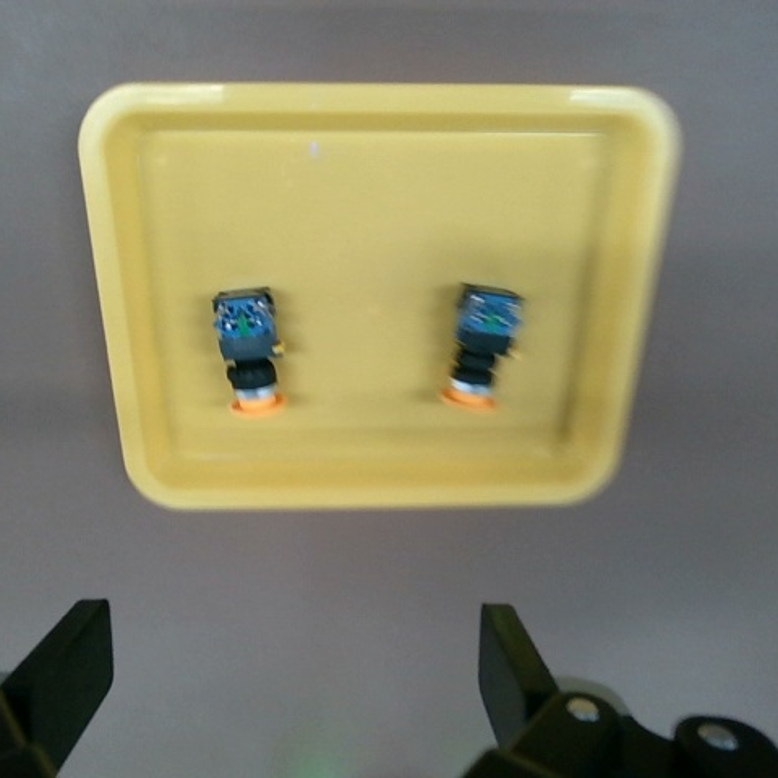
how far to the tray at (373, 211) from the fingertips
283 millimeters.
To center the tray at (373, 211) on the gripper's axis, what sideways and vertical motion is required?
31 millimeters to the right, 144 millimeters up.
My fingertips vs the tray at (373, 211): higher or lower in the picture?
Lower.
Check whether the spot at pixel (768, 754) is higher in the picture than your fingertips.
No.
